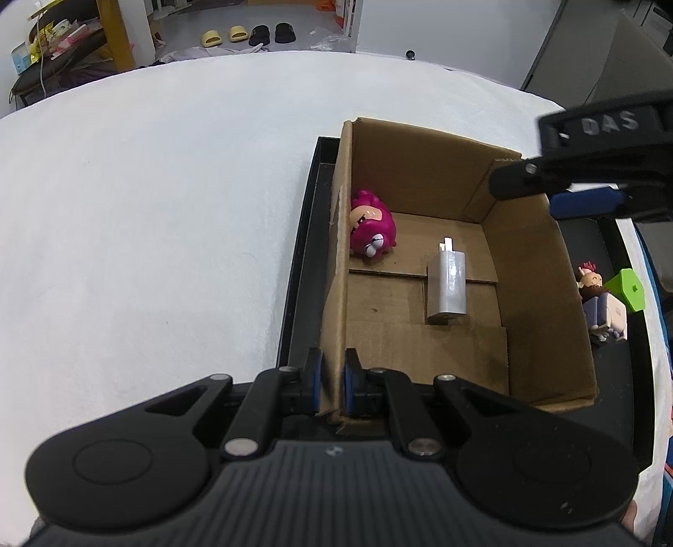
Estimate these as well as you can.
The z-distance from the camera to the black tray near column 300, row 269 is 257 millimeters.
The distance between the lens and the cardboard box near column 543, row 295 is 187 millimeters.
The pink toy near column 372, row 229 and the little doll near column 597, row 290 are 264 millimeters apart.
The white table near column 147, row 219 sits 278 millimeters from the camera.
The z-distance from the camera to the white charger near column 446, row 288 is 212 millimeters.
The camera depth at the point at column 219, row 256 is 264 millimeters.
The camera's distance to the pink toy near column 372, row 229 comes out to 226 millimeters.
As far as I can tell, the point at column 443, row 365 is 214 millimeters from the camera.
